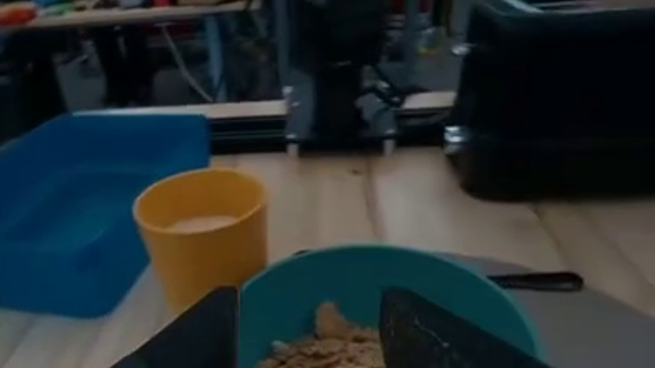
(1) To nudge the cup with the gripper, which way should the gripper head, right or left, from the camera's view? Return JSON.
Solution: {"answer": "left"}
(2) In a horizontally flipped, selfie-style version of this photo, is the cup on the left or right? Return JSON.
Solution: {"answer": "right"}
